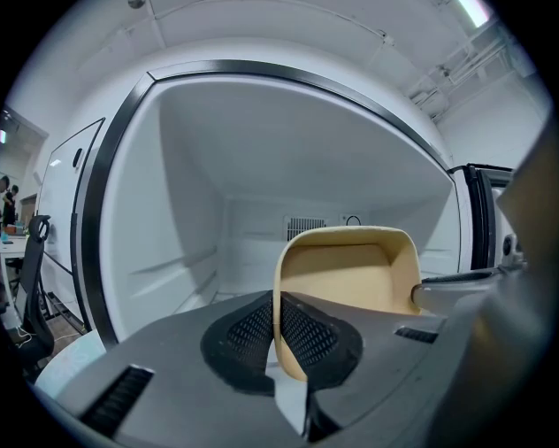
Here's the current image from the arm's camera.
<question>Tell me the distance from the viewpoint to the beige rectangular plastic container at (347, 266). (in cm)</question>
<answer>It's about 13.8 cm away.</answer>
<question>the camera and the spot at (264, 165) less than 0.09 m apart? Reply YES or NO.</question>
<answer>NO</answer>
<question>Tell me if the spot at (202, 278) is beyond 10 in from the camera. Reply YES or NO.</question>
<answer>NO</answer>
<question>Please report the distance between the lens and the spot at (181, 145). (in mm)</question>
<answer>Maybe 82 mm.</answer>
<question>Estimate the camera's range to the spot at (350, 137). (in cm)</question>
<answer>Roughly 8.9 cm.</answer>
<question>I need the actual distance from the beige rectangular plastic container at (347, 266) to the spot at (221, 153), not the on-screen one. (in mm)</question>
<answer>About 175 mm, straight-line.</answer>
